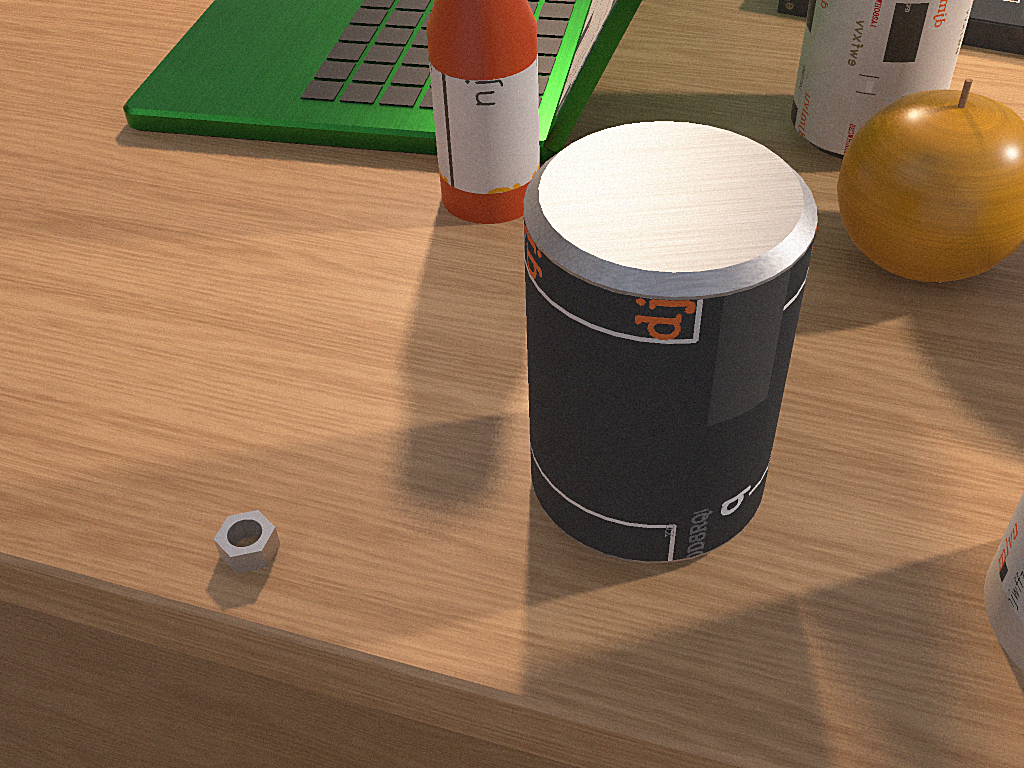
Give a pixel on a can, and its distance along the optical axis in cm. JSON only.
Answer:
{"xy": [660, 333], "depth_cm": 25.9}

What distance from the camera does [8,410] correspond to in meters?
0.38

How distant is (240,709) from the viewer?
1042 mm

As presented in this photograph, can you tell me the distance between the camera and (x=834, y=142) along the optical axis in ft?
1.54

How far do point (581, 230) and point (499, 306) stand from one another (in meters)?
0.15

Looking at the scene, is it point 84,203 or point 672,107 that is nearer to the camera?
point 84,203

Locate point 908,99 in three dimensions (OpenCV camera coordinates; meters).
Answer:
(0.143, -0.103, 0.393)

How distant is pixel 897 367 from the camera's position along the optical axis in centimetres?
38.3

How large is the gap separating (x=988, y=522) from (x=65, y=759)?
0.93 m

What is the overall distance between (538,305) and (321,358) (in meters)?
0.14

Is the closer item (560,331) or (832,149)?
(560,331)

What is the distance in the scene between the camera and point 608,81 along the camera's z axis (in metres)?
0.53

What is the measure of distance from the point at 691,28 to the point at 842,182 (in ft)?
0.66

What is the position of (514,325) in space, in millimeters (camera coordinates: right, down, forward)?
(1, -22, 406)

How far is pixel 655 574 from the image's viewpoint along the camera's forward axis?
0.32 metres

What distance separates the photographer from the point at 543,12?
1.837ft

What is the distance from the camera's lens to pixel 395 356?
15.58 inches
